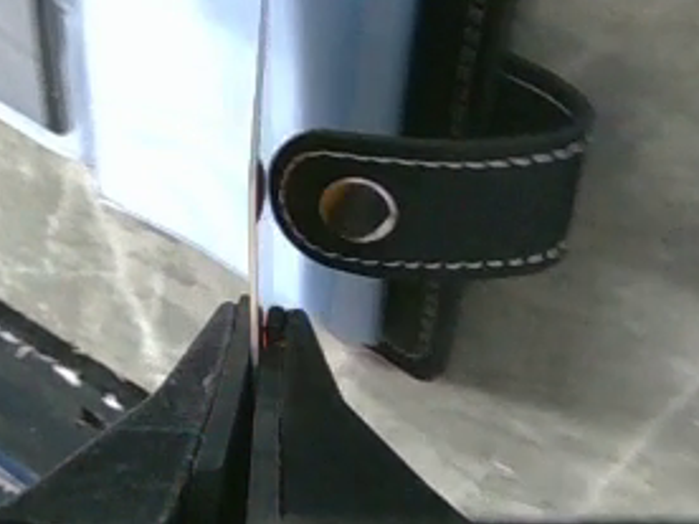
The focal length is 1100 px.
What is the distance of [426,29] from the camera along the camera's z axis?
150 mm

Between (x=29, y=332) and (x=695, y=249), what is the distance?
20.3cm

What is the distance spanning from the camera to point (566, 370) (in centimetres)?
17.3

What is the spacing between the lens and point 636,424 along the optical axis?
16.8cm

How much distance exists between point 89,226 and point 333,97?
4.13 inches

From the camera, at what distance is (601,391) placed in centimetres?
17.0

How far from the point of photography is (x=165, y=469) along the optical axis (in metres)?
0.088

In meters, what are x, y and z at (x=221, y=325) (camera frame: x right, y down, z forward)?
(-0.015, 0.007, 0.132)

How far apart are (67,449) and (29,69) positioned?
140mm

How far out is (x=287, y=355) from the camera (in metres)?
0.120

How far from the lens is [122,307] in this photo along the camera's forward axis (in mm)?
256

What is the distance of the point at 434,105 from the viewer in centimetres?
15.6

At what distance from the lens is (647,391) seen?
164 millimetres

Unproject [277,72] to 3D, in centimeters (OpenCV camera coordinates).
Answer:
(-1.1, -2.9, 16.6)

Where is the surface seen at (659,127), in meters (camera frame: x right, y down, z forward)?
(0.039, -0.017, 0.140)
